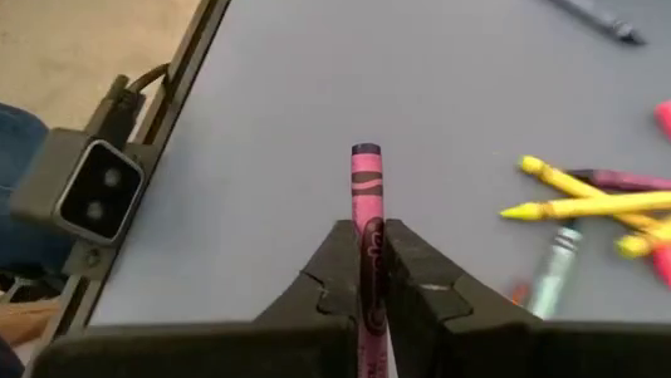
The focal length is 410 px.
**How far off is pixel (214, 112) from whoever took this picture in mm?**
250 millimeters

**What's the distance from my viewpoint to pixel (93, 82) in mm?**
1249 millimeters

**Tell me how far into the scene pixel (299, 219) sits, measured from the camera. (in mm)**
222 millimeters

**The pink crayon at (365, 199) — depth in mm?**
104 millimeters

**550 millimeters: is pixel (292, 62) farther than that from the camera?**
No

**Determine whether pixel (243, 236) is positioned at a distance of less than 400 millimeters from the camera.**
Yes

**Which would the camera see as farther away: pixel (463, 18) or pixel (146, 3)?**
Pixel (146, 3)

